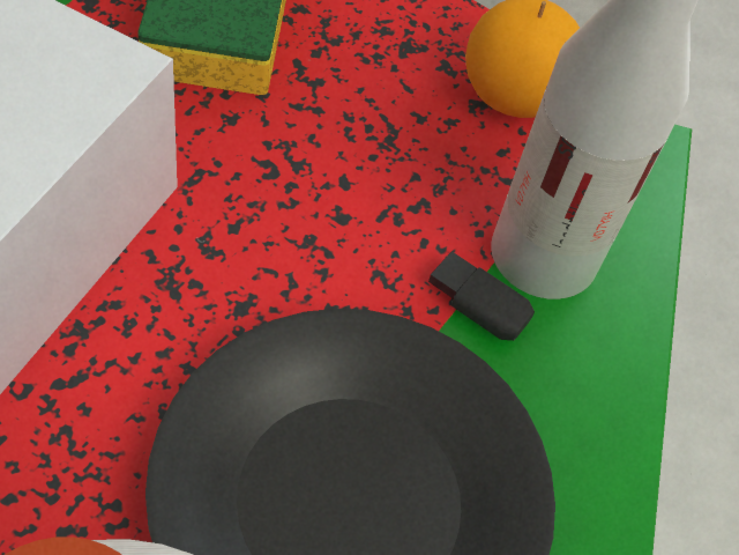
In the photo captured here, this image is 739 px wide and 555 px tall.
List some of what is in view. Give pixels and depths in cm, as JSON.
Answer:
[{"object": "plug", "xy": [483, 297], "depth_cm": 56.7}]

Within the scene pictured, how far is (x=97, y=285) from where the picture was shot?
56.0cm

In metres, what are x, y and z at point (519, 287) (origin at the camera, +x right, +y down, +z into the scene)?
(0.079, 0.005, 0.589)

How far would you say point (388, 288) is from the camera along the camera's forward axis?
0.580 meters

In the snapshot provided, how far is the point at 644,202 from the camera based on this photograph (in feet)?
2.083

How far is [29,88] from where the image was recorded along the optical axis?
0.498 m

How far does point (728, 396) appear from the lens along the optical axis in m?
1.312

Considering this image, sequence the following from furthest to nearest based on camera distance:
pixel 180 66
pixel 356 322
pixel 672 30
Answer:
pixel 180 66, pixel 356 322, pixel 672 30

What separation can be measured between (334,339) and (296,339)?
0.019 meters

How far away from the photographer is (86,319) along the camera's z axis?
54.8 cm

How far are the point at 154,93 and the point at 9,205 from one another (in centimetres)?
9.3

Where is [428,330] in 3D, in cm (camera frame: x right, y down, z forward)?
(2.9, 2.6, 54.2)

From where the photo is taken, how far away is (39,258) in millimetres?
492

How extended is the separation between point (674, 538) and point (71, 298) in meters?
0.859

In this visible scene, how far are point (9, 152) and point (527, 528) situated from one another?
0.279m

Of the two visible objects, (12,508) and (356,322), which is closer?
(12,508)

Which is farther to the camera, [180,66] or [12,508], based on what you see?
[180,66]

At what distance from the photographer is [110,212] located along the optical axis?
0.536 meters
